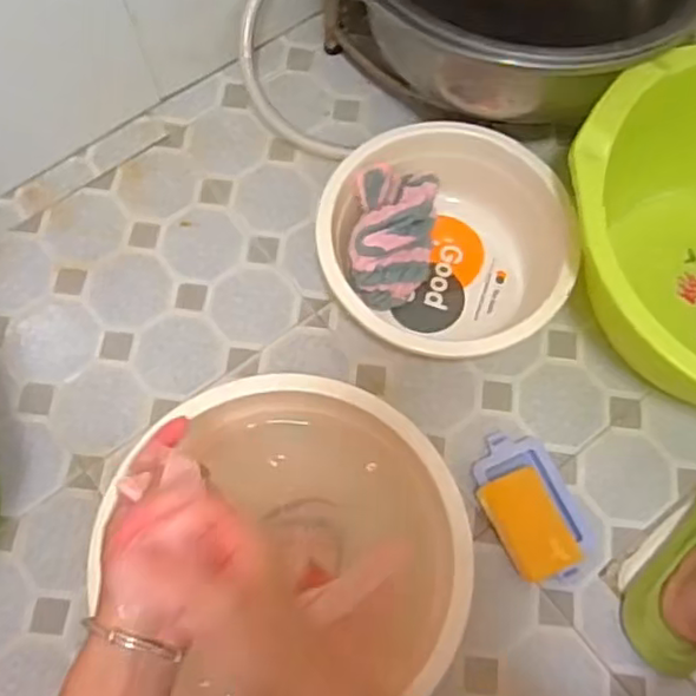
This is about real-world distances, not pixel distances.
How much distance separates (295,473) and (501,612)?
0.242 meters

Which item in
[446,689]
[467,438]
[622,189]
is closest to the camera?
[446,689]

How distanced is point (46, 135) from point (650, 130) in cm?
69.3

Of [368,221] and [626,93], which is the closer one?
[626,93]

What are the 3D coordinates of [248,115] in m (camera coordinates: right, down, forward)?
(-0.124, -0.291, 0.923)

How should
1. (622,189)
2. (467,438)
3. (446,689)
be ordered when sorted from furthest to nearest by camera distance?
(622,189) > (467,438) > (446,689)

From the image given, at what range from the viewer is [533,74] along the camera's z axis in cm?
73.6

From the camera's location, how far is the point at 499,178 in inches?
31.56

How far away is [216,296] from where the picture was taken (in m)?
0.834

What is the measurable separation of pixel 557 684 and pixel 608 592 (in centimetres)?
10.2

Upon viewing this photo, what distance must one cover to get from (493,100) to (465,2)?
0.195 meters

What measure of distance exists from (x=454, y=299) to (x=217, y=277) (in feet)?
0.888

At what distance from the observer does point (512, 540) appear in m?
0.711

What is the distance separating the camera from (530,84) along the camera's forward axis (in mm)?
751

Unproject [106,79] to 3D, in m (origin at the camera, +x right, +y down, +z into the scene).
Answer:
(-0.280, -0.311, 0.858)

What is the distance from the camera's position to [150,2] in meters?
0.806

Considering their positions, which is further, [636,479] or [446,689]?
[636,479]

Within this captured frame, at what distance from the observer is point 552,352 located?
82.1 centimetres

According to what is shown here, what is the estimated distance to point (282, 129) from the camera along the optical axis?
0.914 metres

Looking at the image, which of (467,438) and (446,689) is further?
(467,438)

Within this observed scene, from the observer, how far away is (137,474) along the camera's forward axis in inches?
18.19

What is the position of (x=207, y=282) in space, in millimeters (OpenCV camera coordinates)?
(-160, -74, 841)

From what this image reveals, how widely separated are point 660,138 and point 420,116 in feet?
0.896
